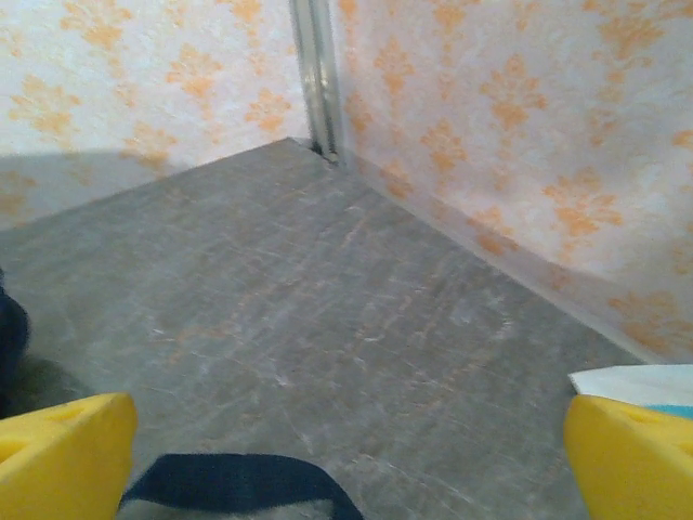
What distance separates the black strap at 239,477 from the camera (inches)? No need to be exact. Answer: 8in or so.
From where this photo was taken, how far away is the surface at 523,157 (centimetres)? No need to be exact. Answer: Somewhere near 33cm.
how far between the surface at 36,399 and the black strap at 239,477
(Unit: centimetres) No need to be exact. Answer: Approximately 15cm.
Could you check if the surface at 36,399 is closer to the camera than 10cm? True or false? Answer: False.
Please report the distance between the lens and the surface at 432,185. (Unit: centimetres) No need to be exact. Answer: Roughly 45cm.
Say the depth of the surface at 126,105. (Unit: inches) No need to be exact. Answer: The surface at 126,105 sits about 17in away.
